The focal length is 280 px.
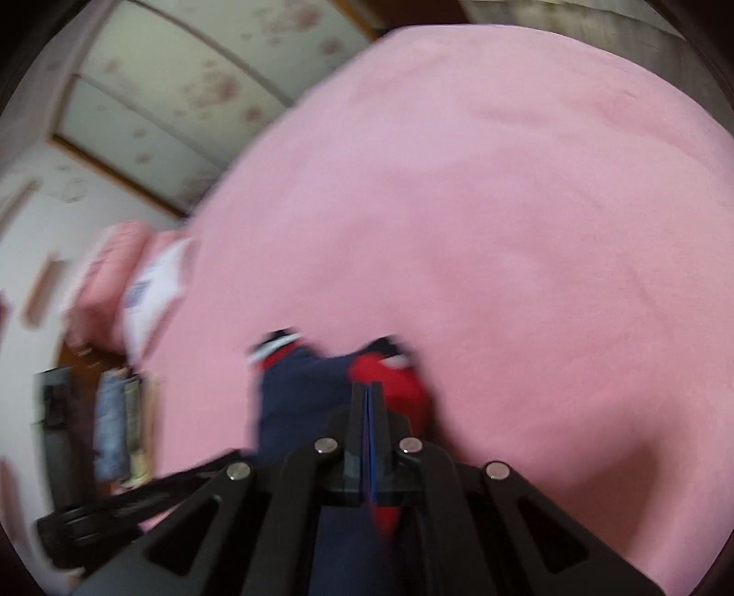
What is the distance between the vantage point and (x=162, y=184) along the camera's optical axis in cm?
166.0

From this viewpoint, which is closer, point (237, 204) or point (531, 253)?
point (531, 253)

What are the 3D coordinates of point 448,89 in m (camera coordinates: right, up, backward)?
(0.112, 0.312, -0.284)

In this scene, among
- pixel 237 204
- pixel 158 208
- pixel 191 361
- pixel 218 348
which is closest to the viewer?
pixel 218 348

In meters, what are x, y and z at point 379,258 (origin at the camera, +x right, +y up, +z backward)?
(0.010, 0.049, -0.242)

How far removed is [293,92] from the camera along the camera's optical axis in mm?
1385

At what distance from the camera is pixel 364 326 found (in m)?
0.223

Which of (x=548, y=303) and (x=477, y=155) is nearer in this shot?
(x=548, y=303)

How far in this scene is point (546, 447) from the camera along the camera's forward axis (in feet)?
0.360

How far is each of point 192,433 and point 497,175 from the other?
0.537m

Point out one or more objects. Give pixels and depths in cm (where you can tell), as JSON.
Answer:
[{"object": "pink pillow", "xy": [115, 271]}, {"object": "pink cover", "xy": [505, 229], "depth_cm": 17.1}]

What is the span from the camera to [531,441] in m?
0.116

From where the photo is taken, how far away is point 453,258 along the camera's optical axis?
19.1 cm

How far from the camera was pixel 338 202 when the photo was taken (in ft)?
1.079

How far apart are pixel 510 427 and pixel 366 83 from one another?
28.75 inches

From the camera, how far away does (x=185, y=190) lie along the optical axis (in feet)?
5.833

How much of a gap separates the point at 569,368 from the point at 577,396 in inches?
0.61

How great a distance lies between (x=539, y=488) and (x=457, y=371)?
85mm
